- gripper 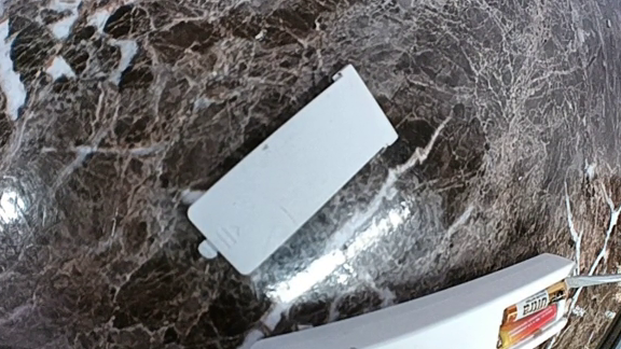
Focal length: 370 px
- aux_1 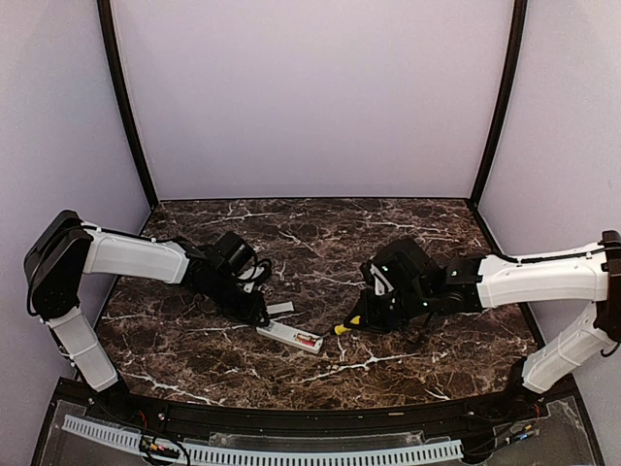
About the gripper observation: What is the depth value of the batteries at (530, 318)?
125 mm
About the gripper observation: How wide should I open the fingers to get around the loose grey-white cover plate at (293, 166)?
24 mm
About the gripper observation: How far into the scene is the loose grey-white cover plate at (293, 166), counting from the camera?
96 mm
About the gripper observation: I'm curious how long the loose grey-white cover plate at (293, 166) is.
65 mm
